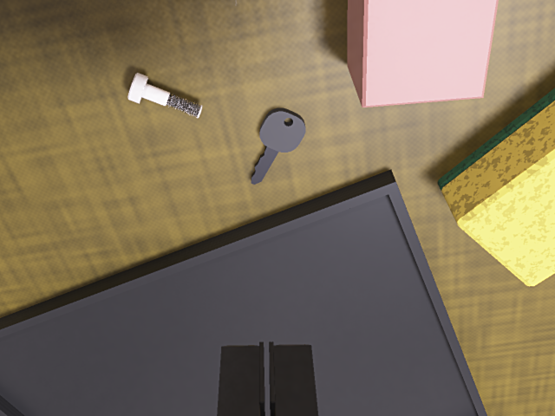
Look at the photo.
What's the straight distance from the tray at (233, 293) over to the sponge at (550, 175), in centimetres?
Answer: about 16.1 centimetres
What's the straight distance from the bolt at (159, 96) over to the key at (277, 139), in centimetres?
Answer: about 5.3 centimetres
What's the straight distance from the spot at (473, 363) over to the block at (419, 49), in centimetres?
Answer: about 22.4 centimetres
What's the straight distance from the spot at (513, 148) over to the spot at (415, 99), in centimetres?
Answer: about 6.6 centimetres
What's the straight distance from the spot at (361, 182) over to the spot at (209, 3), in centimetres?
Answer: about 10.4 centimetres
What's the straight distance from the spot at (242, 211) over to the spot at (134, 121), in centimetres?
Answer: about 6.6 centimetres
